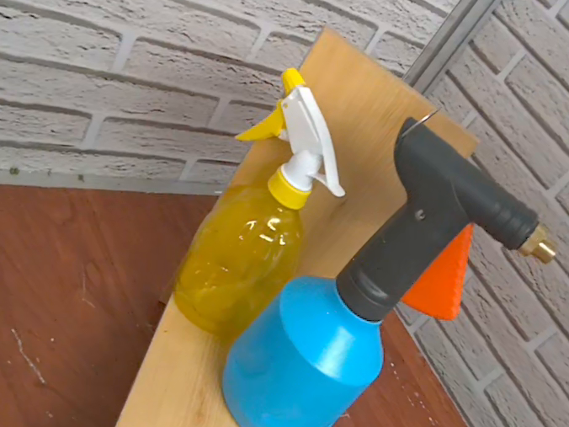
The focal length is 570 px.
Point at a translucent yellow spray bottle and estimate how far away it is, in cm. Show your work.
Location: (244, 253)
Edge pixels: (194, 322), (322, 114)
Size in the image = sqrt((322 - 194)^2 + (322 - 114)^2) = 244 px
True size: about 19.2 cm
Depth = focal length * true size / size in the image = 570 * 19.2 / 244 = 44.9 cm
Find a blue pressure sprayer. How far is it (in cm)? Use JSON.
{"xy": [305, 358], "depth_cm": 38.1}
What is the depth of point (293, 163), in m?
0.418
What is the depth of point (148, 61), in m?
0.582
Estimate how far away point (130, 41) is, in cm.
55.6
